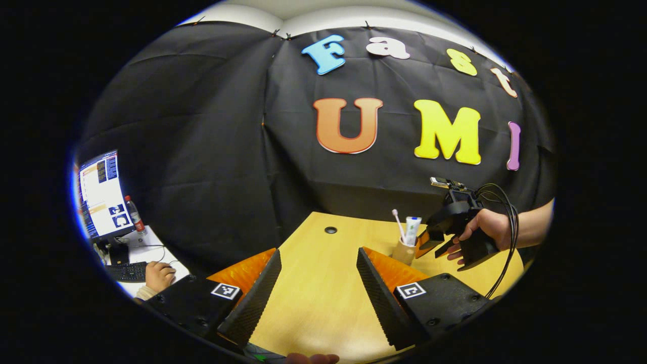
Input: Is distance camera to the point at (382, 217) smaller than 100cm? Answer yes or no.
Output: yes
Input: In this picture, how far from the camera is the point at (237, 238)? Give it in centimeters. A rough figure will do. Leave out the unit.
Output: 67
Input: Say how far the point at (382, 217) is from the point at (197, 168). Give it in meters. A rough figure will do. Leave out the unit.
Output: 0.82
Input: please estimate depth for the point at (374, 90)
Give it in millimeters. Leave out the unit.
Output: 547
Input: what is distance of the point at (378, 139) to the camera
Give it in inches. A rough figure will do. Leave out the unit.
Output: 24
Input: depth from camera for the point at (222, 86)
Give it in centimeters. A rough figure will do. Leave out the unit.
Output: 47
